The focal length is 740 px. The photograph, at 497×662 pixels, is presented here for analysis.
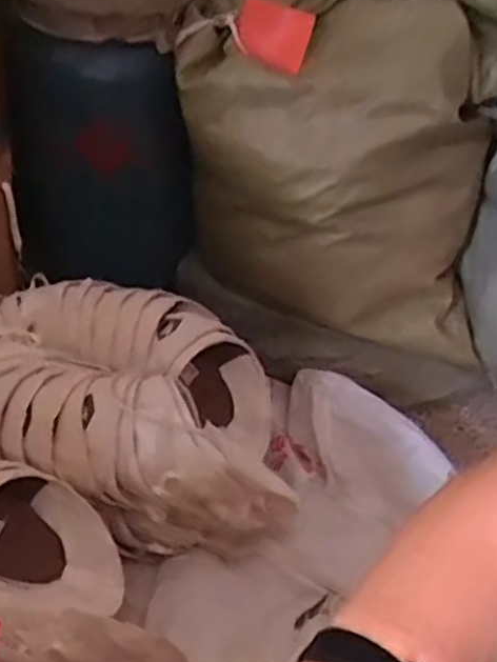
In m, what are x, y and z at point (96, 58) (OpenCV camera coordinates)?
(-0.225, -0.401, 1.123)

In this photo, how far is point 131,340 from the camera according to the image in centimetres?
97.2

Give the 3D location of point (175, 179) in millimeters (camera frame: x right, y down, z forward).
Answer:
(-120, -246, 1231)

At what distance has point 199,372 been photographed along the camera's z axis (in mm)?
1034

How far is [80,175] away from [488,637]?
1104 mm

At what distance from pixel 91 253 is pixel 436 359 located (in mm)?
656

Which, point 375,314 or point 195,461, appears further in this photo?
point 375,314

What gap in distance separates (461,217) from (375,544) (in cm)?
58.7

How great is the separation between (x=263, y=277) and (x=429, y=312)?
12.01 inches

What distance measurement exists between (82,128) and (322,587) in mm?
804

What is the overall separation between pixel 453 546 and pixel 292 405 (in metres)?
0.86

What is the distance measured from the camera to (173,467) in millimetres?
822

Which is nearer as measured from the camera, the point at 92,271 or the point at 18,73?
the point at 18,73

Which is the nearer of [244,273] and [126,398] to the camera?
[126,398]

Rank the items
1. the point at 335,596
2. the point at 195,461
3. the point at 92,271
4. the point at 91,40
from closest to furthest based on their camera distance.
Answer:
1. the point at 195,461
2. the point at 335,596
3. the point at 91,40
4. the point at 92,271

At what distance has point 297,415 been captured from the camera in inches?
47.52

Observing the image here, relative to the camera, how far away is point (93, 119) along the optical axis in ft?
3.96

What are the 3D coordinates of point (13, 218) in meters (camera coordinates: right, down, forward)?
(-0.352, -0.168, 1.120)

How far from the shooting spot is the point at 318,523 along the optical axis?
1.03m

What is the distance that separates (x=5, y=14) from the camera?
1137 millimetres

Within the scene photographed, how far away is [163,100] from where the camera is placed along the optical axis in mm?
1116

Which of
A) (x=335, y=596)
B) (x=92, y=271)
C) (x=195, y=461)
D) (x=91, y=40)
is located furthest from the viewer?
(x=92, y=271)

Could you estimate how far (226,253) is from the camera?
122.6 centimetres
